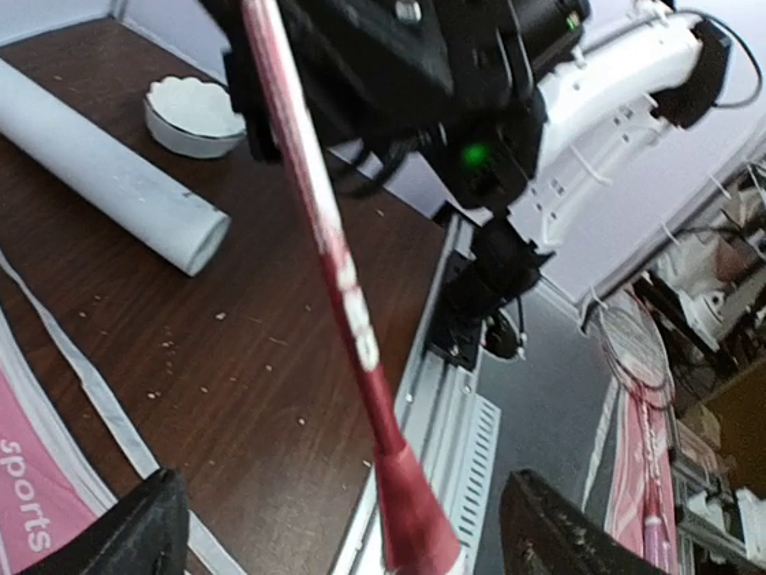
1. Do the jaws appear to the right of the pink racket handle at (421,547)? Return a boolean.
false
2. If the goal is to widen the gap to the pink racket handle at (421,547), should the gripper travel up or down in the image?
up
